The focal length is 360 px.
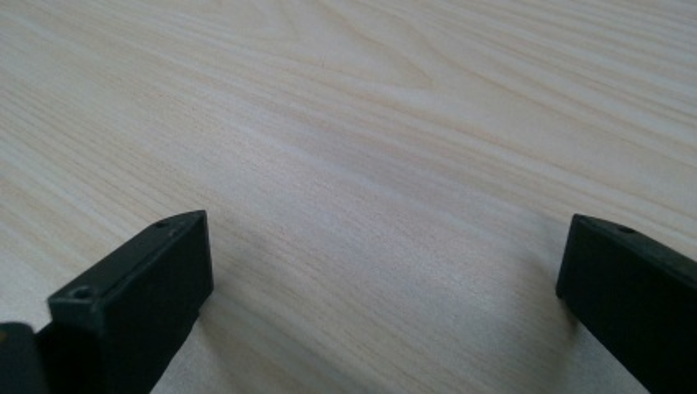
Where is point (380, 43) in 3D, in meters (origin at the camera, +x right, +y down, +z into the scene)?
(0.013, -0.060, 0.139)

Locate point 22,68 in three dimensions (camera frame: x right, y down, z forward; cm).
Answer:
(-12.3, -4.8, 13.4)

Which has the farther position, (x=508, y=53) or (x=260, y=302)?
(x=508, y=53)

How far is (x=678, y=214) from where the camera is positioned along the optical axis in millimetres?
107

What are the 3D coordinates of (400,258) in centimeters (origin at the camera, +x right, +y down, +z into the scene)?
(1.5, 1.8, 10.2)

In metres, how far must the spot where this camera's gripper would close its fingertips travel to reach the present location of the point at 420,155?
0.025

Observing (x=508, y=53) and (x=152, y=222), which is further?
(x=508, y=53)

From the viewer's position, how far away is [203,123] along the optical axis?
0.401ft

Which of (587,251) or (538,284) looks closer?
(587,251)

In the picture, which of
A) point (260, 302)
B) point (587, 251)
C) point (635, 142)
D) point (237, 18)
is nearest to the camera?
point (587, 251)

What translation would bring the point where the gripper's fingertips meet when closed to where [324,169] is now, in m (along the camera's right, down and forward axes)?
(-0.016, -0.015, 0.002)

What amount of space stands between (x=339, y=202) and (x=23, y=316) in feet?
0.297

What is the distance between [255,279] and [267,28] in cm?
10.1

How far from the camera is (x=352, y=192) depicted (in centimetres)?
11.1

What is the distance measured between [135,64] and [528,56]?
15.0cm

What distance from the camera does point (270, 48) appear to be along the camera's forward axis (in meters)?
0.138

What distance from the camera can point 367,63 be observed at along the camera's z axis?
134 millimetres

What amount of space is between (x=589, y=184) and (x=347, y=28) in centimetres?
10.4

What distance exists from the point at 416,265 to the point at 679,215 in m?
0.082

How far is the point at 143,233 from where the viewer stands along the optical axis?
0.070 m

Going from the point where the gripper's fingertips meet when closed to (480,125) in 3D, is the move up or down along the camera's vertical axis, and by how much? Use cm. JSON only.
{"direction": "up", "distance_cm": 3.1}

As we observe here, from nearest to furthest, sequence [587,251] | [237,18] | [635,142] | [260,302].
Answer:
[587,251] < [260,302] < [635,142] < [237,18]

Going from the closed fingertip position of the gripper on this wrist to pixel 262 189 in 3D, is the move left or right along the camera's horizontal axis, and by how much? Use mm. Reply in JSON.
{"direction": "left", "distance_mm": 35}

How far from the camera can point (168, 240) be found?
0.223ft

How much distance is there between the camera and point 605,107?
12.5 centimetres

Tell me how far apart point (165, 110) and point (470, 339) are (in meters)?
0.122

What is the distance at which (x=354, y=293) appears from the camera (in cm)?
9.7
